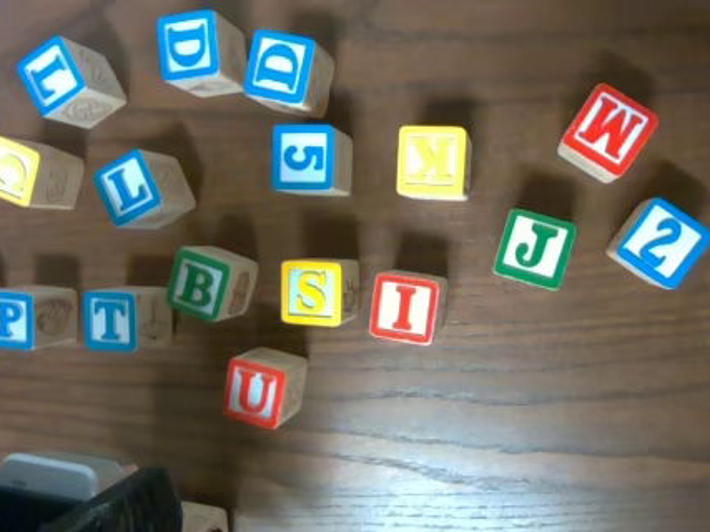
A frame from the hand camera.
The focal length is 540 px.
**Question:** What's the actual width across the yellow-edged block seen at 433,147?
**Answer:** 3.2 cm.

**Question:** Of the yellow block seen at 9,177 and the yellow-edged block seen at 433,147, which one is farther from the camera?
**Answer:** The yellow block.

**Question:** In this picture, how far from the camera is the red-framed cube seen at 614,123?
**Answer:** 22.6 cm.

